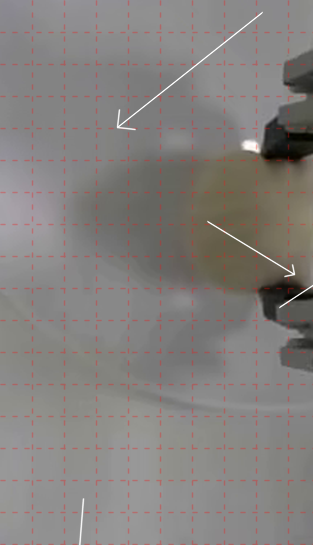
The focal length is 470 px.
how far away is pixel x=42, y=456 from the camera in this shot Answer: 246mm from the camera.
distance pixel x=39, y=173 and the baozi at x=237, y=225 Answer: The distance is about 100mm.
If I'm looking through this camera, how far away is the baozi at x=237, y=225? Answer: Approximately 227mm.
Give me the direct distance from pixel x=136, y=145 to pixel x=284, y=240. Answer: Approximately 87mm.
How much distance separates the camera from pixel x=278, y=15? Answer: Approximately 234mm.
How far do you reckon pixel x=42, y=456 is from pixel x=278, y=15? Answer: Straight line: 256mm.
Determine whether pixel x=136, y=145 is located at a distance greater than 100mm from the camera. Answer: Yes.
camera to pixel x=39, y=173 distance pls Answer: 232mm from the camera.
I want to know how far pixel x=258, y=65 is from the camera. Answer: Close to 235mm.
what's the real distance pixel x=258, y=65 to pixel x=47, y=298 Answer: That's roughly 158mm.
